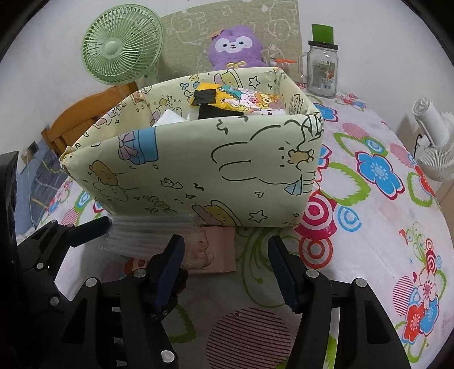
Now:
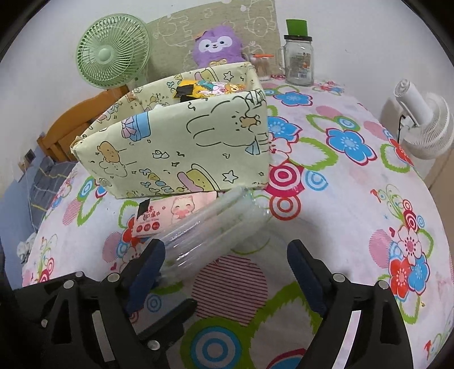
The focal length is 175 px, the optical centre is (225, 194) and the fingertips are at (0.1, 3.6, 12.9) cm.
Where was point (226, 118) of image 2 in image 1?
[271, 150]
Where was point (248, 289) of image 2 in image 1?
[269, 344]
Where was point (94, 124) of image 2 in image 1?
[90, 130]
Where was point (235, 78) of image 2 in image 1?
[262, 85]
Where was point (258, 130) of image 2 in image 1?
[308, 169]
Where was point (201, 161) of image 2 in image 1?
[225, 198]
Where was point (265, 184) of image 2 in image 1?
[297, 224]
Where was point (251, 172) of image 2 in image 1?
[284, 213]
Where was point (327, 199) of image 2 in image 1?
[359, 243]
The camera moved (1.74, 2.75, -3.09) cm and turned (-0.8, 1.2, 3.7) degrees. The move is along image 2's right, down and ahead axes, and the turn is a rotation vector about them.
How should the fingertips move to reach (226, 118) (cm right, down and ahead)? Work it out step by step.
Match in image 1: (271, 150)
Lens distortion: small
Corrected for the turn = (271, 150) rotated by (0.8, -1.2, -3.7) degrees = (264, 145)
Shift in x = 264 - 226 = 38 px
Pixels from centre = 264 - 225 = 39 px
Depth = (focal length * move right - pixels from centre * move ahead) / shift = (175 * 1.74 - 39 * (-3.09)) / 38 = (304.5 - (-120.51)) / 38 = 425.01 / 38 = 11.2 cm
Right of the camera ~ 0.1 cm
Down from the camera ~ -5.2 cm
Offset = (right, down, depth) - fingertips = (0.1, -5.2, 11.2) - (0.1, 3.6, 12.9) = (0.0, -8.8, -1.7) cm
Between the fingers? no
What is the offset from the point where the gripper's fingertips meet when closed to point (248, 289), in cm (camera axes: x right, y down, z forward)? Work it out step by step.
Match in image 1: (269, 344)
Lens distortion: too large to triangulate
Estimated depth ~ 11.5 cm
Right of the camera ~ 1.7 cm
Down from the camera ~ 7.0 cm
Offset = (right, down, depth) - fingertips = (1.7, 7.0, 11.5) - (0.1, 3.6, 12.9) = (1.6, 3.4, -1.4) cm
Between the fingers? no
